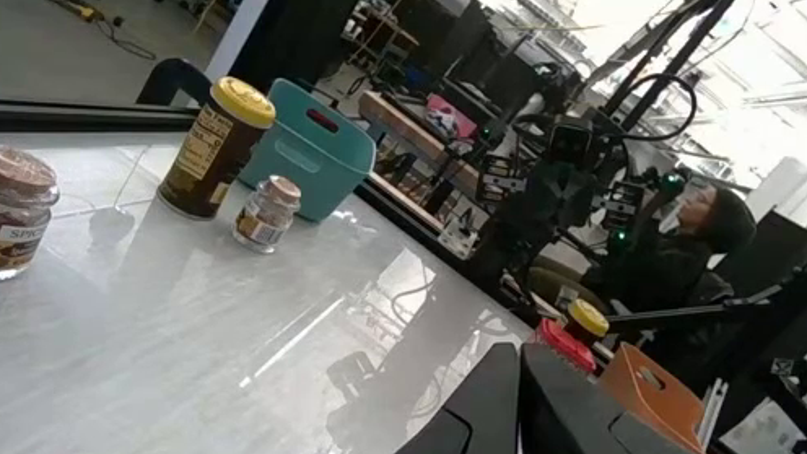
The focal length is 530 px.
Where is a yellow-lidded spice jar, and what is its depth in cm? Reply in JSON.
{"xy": [236, 116], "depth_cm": 40.2}
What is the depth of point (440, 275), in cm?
70.4
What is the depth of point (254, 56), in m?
2.903
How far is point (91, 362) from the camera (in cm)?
26.8
